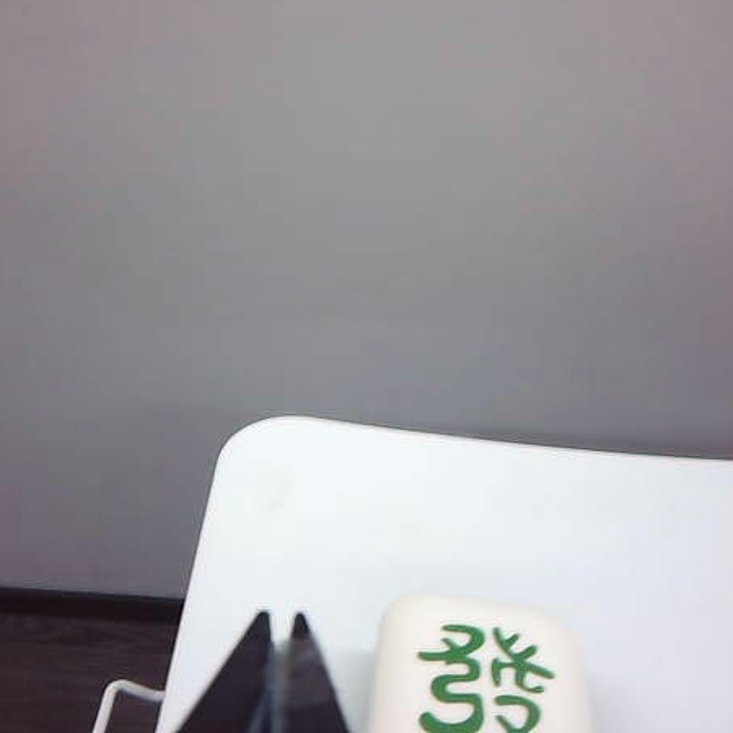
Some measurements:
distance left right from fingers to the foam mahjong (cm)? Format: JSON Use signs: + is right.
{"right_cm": 5.8}
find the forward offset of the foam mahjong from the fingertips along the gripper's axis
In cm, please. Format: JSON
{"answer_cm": 11.8}
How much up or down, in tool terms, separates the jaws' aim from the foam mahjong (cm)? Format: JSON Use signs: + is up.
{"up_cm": -16.4}
